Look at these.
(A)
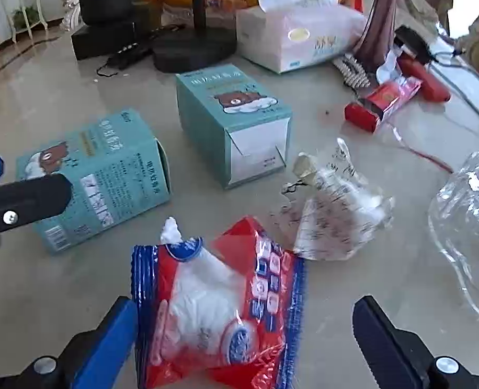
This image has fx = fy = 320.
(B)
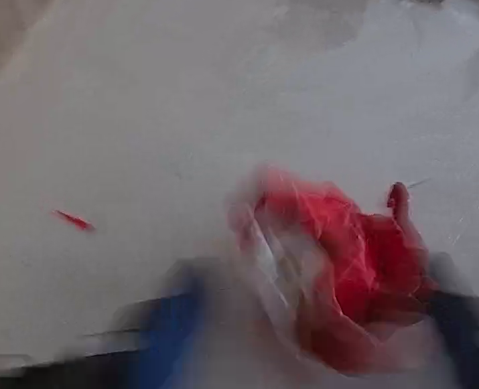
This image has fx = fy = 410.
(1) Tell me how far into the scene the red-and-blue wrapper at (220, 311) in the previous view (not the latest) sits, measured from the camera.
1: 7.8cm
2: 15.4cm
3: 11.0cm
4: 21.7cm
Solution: 3
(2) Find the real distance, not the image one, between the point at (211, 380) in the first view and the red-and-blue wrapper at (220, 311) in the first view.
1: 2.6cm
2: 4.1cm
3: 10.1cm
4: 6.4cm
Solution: 2
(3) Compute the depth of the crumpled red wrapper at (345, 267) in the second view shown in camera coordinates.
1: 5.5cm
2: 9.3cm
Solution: 2
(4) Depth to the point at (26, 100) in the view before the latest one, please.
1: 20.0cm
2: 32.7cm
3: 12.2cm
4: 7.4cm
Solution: 2
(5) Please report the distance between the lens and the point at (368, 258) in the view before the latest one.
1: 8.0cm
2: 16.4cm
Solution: 2
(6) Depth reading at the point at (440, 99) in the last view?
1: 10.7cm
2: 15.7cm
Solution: 2
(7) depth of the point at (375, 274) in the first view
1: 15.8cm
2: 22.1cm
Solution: 1
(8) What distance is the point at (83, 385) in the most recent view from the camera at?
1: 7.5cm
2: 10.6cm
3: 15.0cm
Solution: 1
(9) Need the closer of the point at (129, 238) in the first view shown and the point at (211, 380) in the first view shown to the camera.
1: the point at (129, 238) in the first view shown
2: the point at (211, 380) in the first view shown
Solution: 2
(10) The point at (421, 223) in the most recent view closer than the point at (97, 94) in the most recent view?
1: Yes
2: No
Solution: 1
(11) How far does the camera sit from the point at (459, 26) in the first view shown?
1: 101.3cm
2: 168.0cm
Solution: 1
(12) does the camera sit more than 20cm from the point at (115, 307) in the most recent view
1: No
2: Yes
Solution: 1
